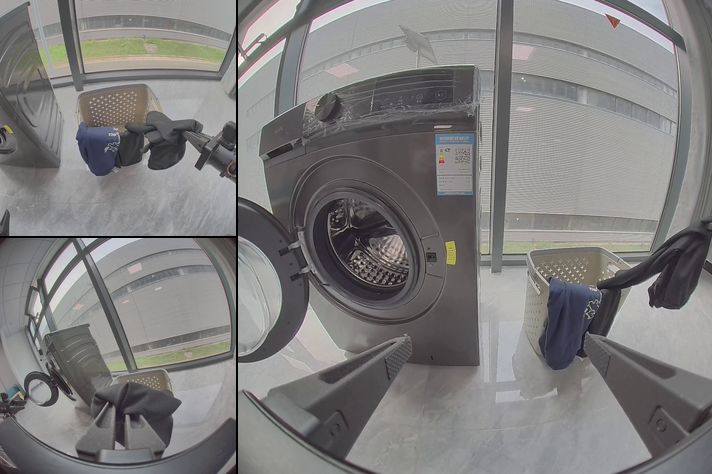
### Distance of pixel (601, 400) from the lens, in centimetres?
Around 39.1 centimetres.

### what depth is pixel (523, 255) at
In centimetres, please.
Around 126.1 centimetres.

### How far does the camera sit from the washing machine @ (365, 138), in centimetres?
Around 30.1 centimetres.

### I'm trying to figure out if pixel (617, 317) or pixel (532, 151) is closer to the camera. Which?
Pixel (617, 317).

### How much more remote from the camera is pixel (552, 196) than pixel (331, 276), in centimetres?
Around 66.1 centimetres.

